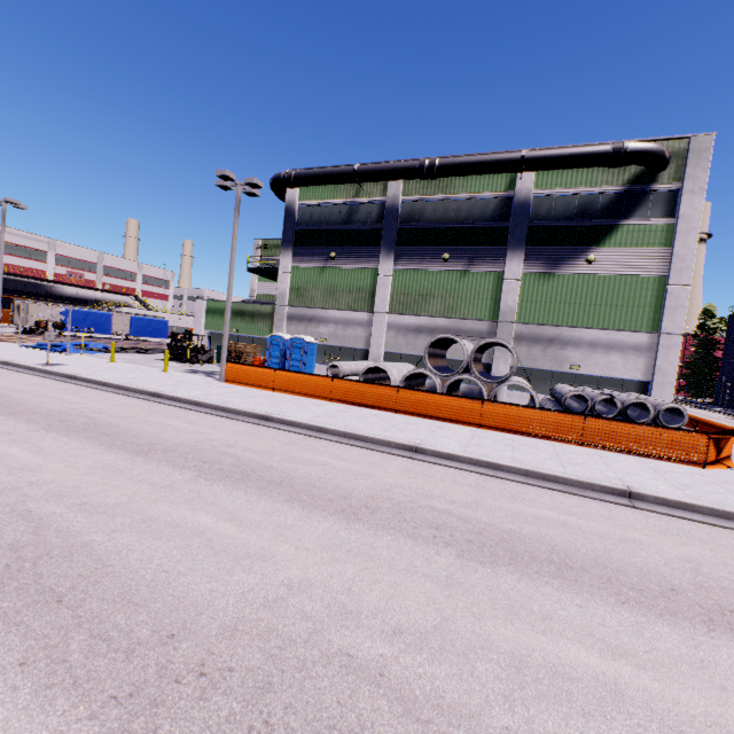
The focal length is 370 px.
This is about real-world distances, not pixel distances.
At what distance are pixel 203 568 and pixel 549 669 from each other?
12.6ft

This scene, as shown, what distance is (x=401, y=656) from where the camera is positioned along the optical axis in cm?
344

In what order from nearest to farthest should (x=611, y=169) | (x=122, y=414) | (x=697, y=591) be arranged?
(x=697, y=591) < (x=122, y=414) < (x=611, y=169)

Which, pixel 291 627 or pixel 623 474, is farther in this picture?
pixel 623 474

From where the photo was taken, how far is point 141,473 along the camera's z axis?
6.95 meters

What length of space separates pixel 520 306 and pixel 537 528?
1759cm

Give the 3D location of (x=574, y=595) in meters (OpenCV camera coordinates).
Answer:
(2.62, 2.90, 4.65)

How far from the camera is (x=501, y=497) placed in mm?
7766

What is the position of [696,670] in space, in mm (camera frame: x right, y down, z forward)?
(3294, 3030, 3666)

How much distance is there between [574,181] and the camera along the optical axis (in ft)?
67.6

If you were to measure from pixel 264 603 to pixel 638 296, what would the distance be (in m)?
22.9

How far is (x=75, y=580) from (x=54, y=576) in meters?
0.26

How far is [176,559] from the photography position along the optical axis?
14.8ft

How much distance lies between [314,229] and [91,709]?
27.2 metres

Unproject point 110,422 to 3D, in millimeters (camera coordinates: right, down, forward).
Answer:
(-7033, 1526, 10070)

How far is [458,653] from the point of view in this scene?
355cm

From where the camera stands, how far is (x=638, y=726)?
3.01m

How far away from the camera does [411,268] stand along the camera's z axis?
24125mm

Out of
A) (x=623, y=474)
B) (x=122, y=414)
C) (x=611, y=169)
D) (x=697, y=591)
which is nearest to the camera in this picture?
(x=697, y=591)

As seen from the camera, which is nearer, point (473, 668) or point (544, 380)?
point (473, 668)

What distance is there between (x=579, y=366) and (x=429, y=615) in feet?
65.6

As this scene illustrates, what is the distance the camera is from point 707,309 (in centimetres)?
5509

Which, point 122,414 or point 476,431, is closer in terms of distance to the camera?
point 122,414
